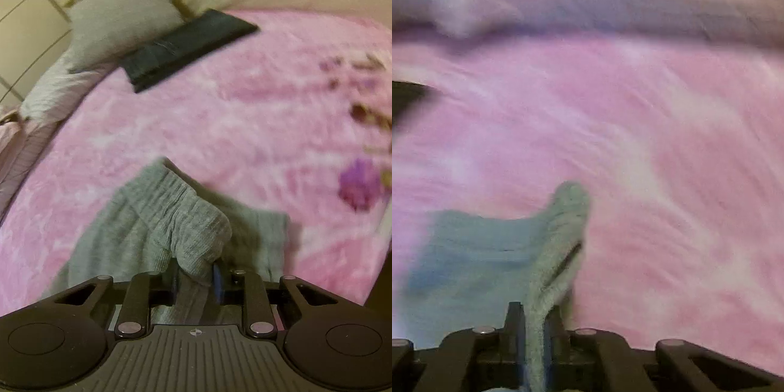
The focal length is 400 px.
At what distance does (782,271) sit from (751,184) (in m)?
0.080

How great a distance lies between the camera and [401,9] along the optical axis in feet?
1.646

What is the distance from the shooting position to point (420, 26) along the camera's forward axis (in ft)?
1.705

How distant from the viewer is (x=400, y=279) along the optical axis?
23.5 cm

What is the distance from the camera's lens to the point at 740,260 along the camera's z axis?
0.816 feet

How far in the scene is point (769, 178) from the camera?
304 millimetres

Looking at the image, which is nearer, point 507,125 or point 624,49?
point 507,125

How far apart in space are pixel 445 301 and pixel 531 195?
10.3 cm

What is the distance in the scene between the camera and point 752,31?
488mm

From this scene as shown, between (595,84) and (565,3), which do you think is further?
(565,3)

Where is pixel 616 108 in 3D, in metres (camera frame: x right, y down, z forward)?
(0.027, -0.079, 0.363)

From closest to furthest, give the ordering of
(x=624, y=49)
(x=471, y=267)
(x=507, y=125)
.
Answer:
(x=471, y=267)
(x=507, y=125)
(x=624, y=49)

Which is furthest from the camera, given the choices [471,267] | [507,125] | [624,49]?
[624,49]

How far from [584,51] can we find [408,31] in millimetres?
275

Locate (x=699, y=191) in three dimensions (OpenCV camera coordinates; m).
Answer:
(0.082, -0.004, 0.291)

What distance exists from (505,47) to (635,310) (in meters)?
0.352

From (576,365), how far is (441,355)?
33mm

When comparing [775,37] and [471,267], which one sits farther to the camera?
[775,37]

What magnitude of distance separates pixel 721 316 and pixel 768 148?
0.175 metres

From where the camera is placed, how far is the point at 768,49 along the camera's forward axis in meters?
0.474

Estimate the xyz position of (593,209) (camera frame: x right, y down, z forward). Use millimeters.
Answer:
(4, 9, 279)

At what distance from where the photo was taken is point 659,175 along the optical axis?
0.303 meters

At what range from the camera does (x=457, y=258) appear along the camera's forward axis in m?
0.227
